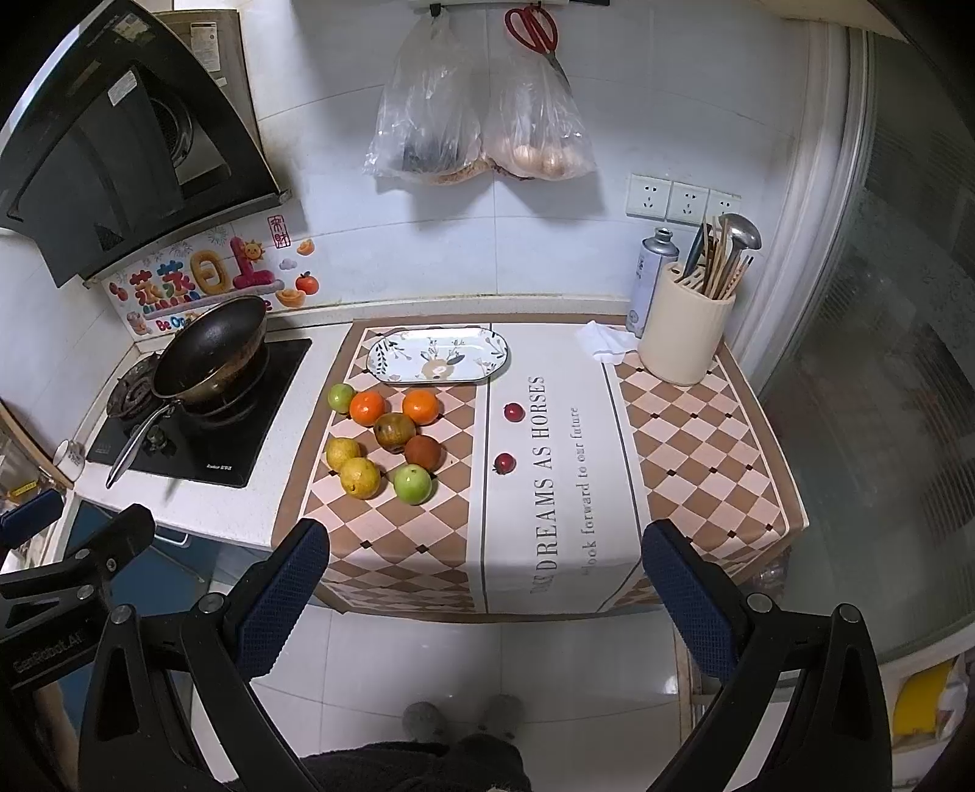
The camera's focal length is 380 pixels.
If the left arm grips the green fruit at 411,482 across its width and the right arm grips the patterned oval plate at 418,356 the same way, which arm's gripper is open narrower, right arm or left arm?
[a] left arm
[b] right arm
a
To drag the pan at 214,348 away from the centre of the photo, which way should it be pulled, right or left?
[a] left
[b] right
a
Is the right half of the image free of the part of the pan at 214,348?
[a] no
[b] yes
b
